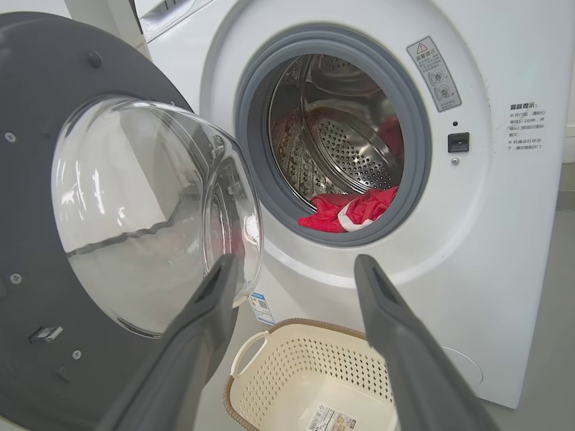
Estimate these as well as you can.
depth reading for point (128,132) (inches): 10.1
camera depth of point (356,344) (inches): 19.9
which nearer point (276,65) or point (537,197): point (537,197)
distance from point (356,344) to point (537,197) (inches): 14.1
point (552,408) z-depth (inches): 16.4
